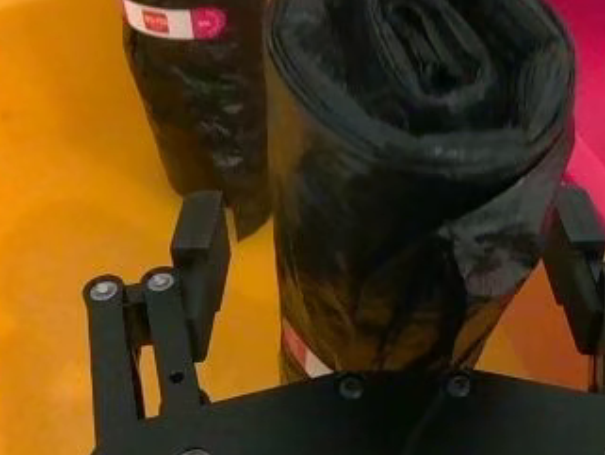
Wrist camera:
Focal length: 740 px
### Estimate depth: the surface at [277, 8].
10.4 centimeters.

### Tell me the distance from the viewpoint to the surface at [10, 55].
27.4 centimeters.

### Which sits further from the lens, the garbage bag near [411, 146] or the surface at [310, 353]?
The surface at [310, 353].

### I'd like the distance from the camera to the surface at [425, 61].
10.1 centimeters.

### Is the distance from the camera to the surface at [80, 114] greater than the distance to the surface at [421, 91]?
Yes.

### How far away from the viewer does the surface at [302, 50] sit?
9.9 centimeters.

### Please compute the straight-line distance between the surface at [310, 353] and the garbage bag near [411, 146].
7.1 centimeters.

